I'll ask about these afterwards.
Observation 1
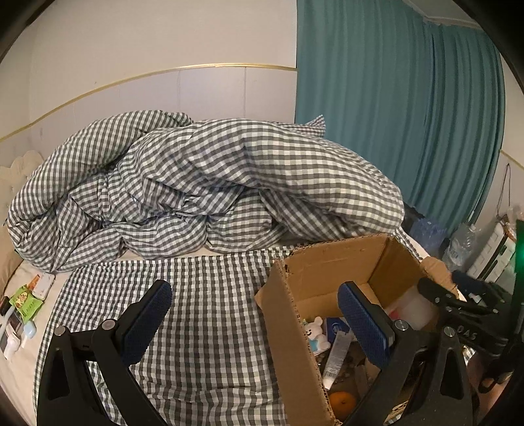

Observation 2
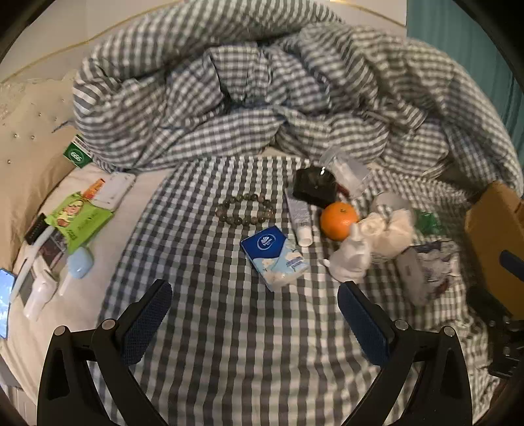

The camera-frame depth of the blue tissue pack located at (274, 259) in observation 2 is 9 in.
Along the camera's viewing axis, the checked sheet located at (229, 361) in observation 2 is 7 in out.
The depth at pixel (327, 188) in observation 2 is 12 in.
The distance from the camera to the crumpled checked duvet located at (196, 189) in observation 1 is 17 in.
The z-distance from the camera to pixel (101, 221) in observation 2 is 11 in.
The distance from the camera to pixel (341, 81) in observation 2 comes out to 10 in.
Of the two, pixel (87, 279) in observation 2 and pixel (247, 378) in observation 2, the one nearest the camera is pixel (247, 378) in observation 2.
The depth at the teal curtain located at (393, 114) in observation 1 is 52 in.
